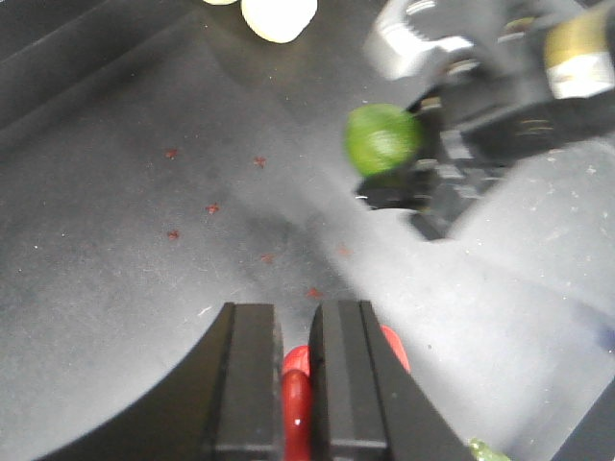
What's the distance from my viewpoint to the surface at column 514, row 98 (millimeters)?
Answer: 257
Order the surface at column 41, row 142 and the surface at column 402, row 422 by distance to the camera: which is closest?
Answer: surface at column 402, row 422
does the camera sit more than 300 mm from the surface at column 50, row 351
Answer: Yes.
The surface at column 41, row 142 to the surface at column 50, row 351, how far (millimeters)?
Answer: 215
